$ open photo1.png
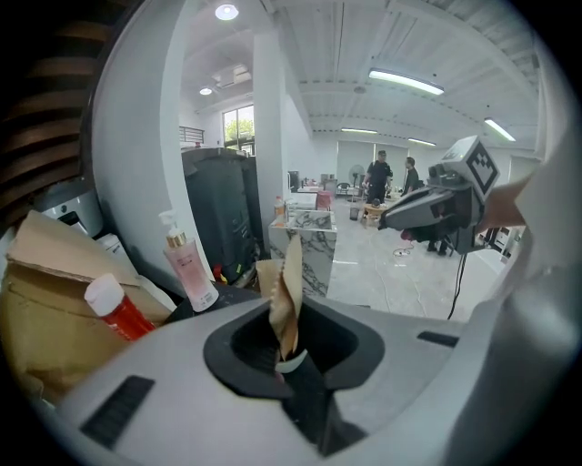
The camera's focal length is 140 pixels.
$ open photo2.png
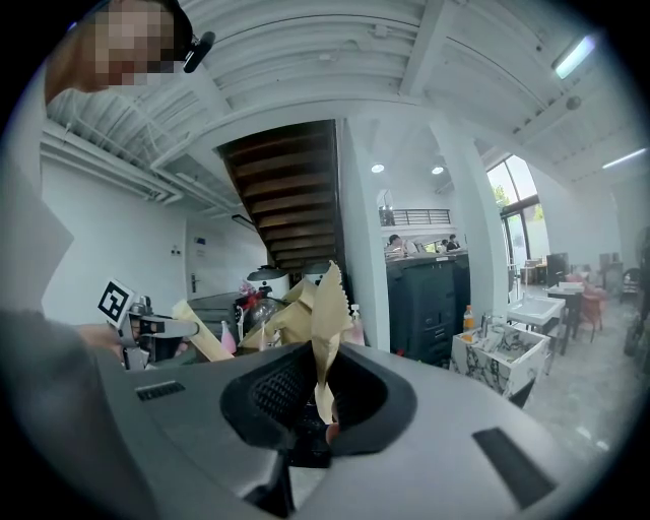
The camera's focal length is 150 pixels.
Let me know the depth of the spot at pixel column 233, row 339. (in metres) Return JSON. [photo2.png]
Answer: {"result_m": 0.79}
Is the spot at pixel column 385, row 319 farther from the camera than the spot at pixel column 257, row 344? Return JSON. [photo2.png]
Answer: {"result": true}
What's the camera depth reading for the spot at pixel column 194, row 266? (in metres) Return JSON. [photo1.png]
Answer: {"result_m": 0.27}
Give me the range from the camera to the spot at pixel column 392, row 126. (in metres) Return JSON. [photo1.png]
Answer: {"result_m": 3.65}
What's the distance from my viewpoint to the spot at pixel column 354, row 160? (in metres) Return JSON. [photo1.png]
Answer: {"result_m": 4.84}
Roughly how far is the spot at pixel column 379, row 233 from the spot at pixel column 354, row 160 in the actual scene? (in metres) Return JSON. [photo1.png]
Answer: {"result_m": 3.54}
